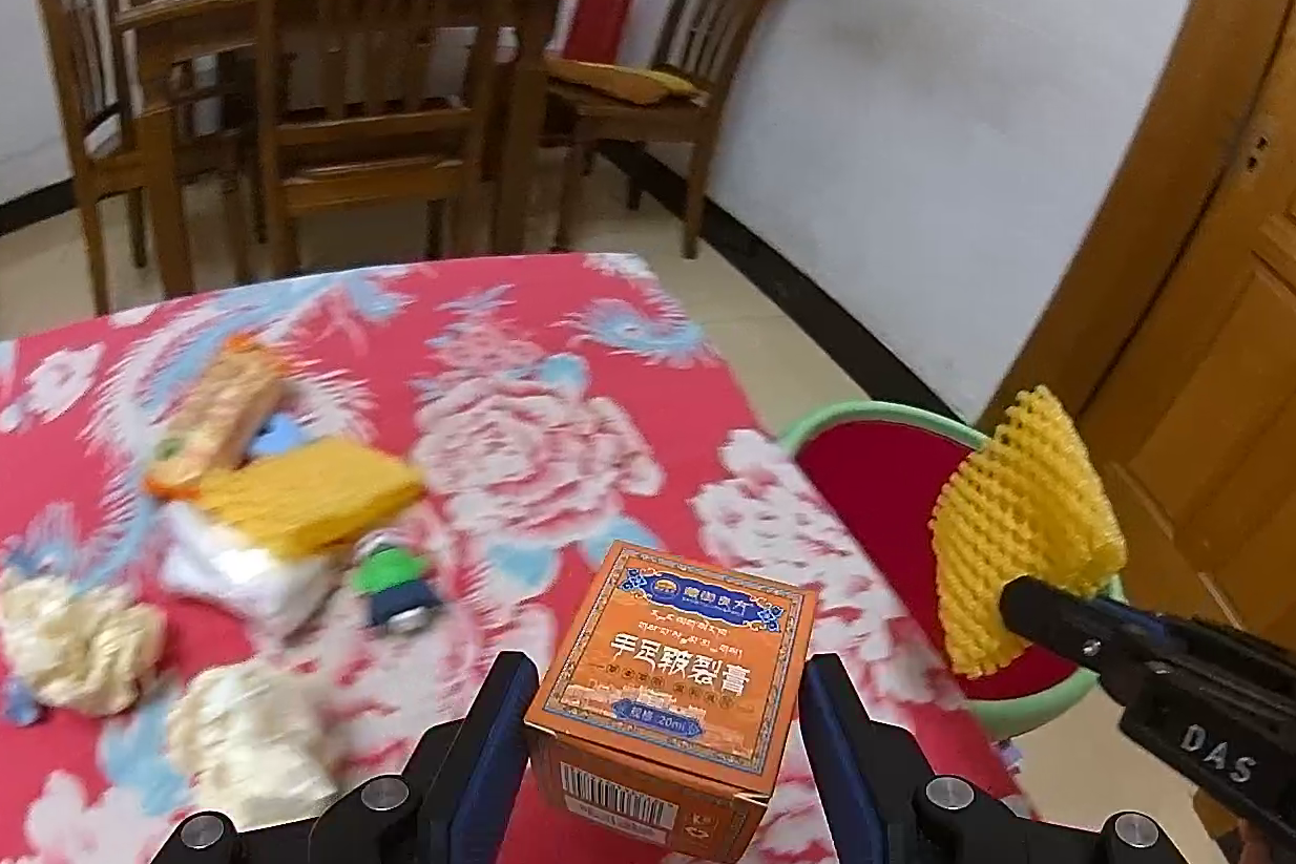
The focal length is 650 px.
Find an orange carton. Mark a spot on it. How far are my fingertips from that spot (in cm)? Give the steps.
Where the fingertips would meet: pixel (673, 669), depth: about 13.1 cm
Orange carton: pixel (663, 709), depth: about 10.8 cm
Forward = object depth - fingertip depth = 10.8 - 13.1 = -2.3 cm
Right of the fingertips: about -0.2 cm
Down from the fingertips: about 0.1 cm
Total distance = sqrt(forward^2 + right^2 + down^2) = sqrt((-2.3)^2 + (-0.2)^2 + 0.1^2) = 2.3 cm
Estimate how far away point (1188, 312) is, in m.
0.94
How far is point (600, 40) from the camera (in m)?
1.75
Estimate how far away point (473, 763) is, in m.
0.09
